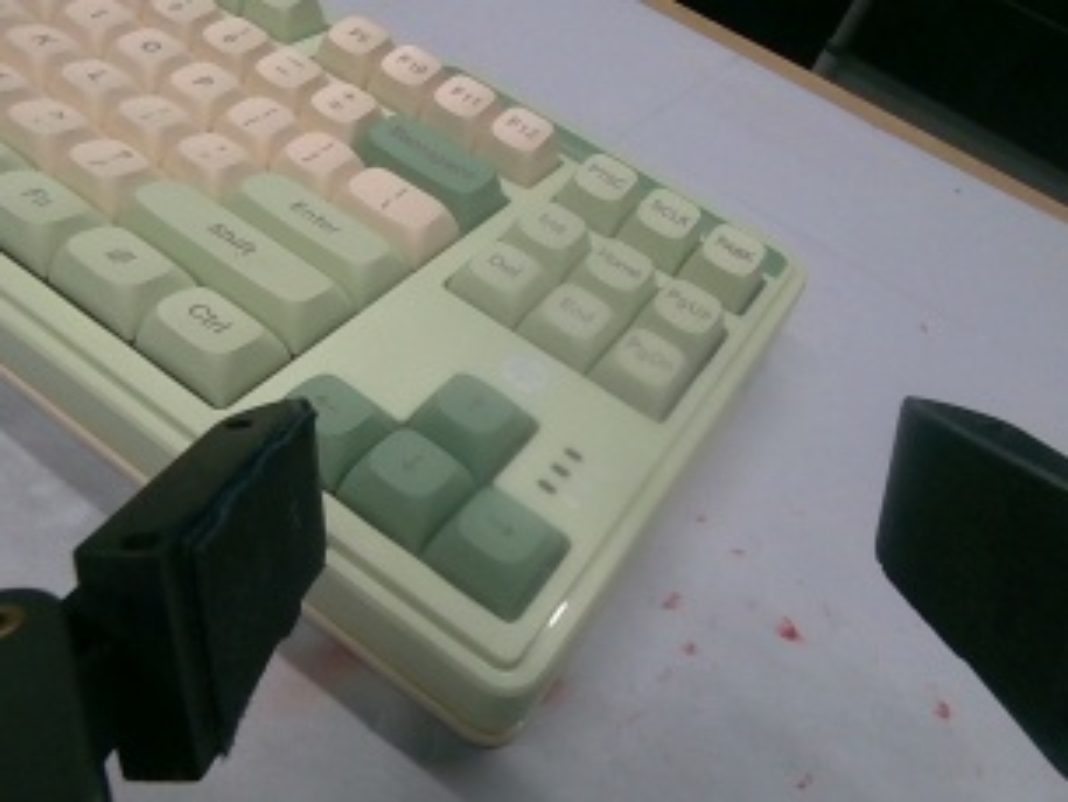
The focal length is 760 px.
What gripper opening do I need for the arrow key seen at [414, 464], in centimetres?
1.7 centimetres

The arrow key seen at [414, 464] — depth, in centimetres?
13.2 centimetres

